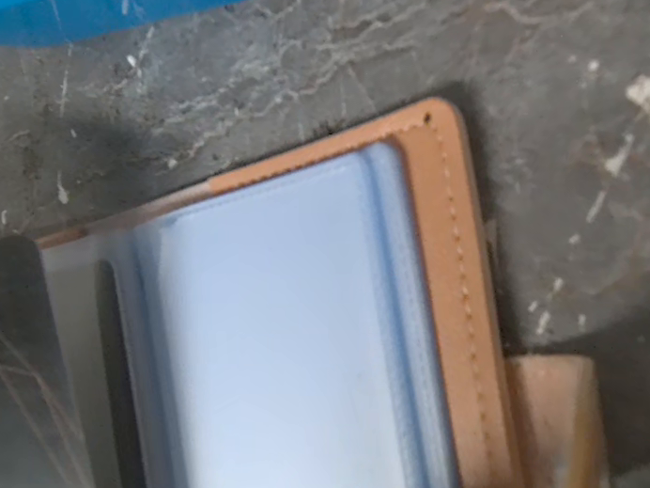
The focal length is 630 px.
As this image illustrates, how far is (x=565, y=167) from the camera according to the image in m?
0.093

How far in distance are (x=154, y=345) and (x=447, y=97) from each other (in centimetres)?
7.9

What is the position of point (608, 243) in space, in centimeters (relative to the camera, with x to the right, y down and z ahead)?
(4.3, 0.0, 8.9)

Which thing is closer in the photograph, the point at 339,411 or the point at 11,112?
the point at 339,411

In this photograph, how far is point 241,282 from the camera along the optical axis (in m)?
0.126

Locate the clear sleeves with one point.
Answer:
(279, 385)

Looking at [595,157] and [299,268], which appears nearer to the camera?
[595,157]

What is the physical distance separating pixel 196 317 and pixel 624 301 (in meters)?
0.083

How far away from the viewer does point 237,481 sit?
5.03 inches

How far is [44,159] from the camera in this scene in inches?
7.14

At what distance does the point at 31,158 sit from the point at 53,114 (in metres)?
0.015

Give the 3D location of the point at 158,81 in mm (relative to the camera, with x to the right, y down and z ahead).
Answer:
(-35, -34, 152)

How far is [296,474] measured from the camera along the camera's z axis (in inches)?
4.67

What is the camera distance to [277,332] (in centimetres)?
12.0

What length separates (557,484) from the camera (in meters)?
0.092

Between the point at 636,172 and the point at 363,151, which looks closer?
the point at 636,172

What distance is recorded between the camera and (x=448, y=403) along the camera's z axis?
10.0 cm

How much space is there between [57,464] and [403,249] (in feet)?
0.253
